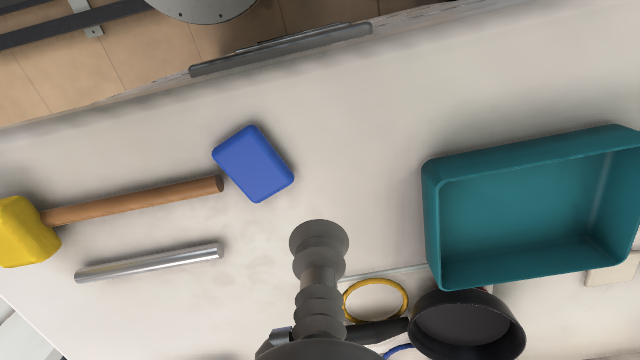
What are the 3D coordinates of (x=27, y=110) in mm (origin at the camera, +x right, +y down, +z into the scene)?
(-1126, -268, 1137)

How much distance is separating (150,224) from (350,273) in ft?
0.669

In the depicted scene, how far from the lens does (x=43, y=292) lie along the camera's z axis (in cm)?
32.2

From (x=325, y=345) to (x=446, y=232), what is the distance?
9.94 inches

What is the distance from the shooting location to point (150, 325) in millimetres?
350

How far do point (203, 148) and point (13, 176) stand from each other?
0.170m

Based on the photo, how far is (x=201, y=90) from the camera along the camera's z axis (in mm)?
226

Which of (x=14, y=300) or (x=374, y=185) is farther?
(x=14, y=300)

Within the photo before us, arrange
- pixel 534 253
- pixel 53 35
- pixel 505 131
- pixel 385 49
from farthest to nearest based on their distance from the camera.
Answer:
pixel 53 35 → pixel 534 253 → pixel 505 131 → pixel 385 49

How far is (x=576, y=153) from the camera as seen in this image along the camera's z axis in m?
0.208

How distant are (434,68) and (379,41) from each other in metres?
0.045

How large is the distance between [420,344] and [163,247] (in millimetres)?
296

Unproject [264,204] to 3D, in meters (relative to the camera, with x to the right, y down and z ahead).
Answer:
(-0.051, 0.022, 0.271)

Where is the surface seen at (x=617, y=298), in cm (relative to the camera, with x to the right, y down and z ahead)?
(33.7, 13.4, 33.5)

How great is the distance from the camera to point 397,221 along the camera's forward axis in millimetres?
281

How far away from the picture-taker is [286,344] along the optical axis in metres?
0.065

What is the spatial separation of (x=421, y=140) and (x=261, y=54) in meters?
0.262

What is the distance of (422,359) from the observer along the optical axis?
1.270 feet

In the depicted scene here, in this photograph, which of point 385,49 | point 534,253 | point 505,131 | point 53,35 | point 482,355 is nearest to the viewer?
point 385,49

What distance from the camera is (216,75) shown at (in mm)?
241

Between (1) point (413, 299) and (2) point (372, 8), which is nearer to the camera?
(1) point (413, 299)

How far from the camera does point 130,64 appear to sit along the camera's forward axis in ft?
3.485

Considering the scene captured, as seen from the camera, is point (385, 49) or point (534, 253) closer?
point (385, 49)
